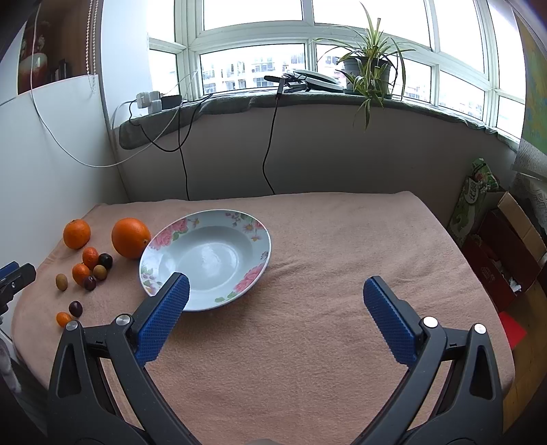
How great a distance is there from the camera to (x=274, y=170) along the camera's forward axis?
519 mm

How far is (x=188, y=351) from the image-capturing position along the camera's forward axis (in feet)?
0.540

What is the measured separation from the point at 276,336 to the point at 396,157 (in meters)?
0.532

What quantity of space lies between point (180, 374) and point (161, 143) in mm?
533

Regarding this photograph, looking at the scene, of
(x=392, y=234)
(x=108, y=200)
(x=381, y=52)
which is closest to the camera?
(x=392, y=234)

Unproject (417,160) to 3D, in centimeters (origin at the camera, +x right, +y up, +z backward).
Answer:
(41.2, 16.0, -49.1)

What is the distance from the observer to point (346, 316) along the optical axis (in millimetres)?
191

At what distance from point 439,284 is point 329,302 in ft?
0.506

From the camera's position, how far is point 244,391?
0.439 feet

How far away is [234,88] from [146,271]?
1224 mm

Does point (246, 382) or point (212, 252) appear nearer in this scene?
point (246, 382)

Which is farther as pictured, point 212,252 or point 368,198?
point 368,198

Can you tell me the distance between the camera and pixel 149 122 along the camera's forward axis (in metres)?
0.456

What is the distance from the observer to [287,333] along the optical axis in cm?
18.3

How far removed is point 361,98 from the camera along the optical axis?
42.0 centimetres

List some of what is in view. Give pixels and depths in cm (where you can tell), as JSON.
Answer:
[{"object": "green bag", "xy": [475, 198]}, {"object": "floral plate", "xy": [204, 255], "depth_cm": 28.0}, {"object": "potted plant", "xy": [369, 68]}]

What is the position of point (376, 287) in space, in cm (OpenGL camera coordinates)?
(4.9, -3.4, -8.8)

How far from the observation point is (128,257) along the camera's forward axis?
0.266 m
